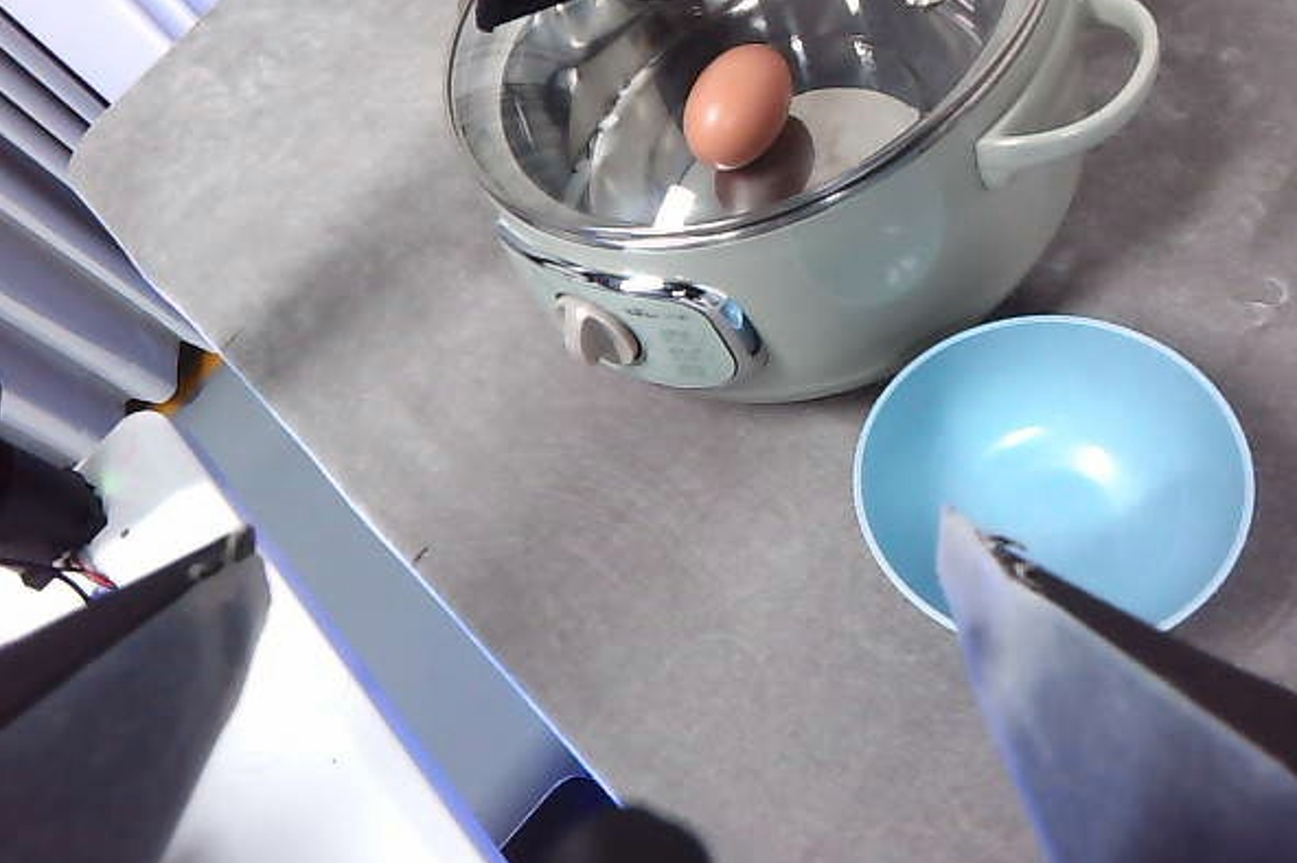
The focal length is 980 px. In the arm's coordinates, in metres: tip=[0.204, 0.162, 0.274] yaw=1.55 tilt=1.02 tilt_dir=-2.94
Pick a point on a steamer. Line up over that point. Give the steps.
Steamer: pixel (881, 277)
Spot straight below the gripper: (869, 858)
Gap right in the picture ≈ 0.041 m
Gap up in the picture ≈ 0.167 m
Picture right, in the arm's axes = (cos(yaw), sin(yaw)) = (cos(1.55), sin(1.55)) = (0.021, 1.000)
Picture up, in the arm's axes = (-sin(yaw), cos(yaw)) = (-1.000, 0.021)
Move = gap right * picture right + gap up * picture up = 0.041 * (0.021, 1.000) + 0.167 * (-1.000, 0.021) = (-0.166, 0.045) m
Goal = tip + move = (0.204, 0.162) + (-0.166, 0.045) = (0.038, 0.207) m
Length of the move = sqrt((-0.166)^2 + 0.045^2) = 0.172 m
Lined up to begin with (within 0.02 m)? 0.172 >= 0.02, so no
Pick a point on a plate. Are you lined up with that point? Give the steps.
Plate: pixel (1057, 467)
Spot straight below the gripper: (869, 858)
Gap right in the picture ≈ 0.088 m
Gap up in the picture ≈ 0.125 m
Picture right, in the arm's axes = (cos(yaw), sin(yaw)) = (cos(1.55), sin(1.55)) = (0.021, 1.000)
Picture up, in the arm's axes = (-sin(yaw), cos(yaw)) = (-1.000, 0.021)
Move = gap right * picture right + gap up * picture up = 0.088 * (0.021, 1.000) + 0.125 * (-1.000, 0.021) = (-0.123, 0.091) m
Goal = tip + move = (0.204, 0.162) + (-0.123, 0.091) = (0.081, 0.253) m
Length of the move = sqrt((-0.123)^2 + 0.091^2) = 0.153 m
Lined up (within 0.02 m)? 0.153 >= 0.02, so no
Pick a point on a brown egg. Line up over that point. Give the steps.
Brown egg: pixel (737, 104)
Spot straight below the gripper: (869, 858)
Gap right in the picture ≈ -0.004 m
Gap up in the picture ≈ 0.275 m
Picture right, in the arm's axes = (cos(yaw), sin(yaw)) = (cos(1.55), sin(1.55)) = (0.021, 1.000)
Picture up, in the arm's axes = (-sin(yaw), cos(yaw)) = (-1.000, 0.021)
Move = gap right * picture right + gap up * picture up = -0.004 * (0.021, 1.000) + 0.275 * (-1.000, 0.021) = (-0.275, 0.002) m
Goal = tip + move = (0.204, 0.162) + (-0.275, 0.002) = (-0.071, 0.164) m
Length of the move = sqrt((-0.275)^2 + 0.002^2) = 0.275 m
Lined up to begin with (within 0.02 m)? 0.275 >= 0.02, so no
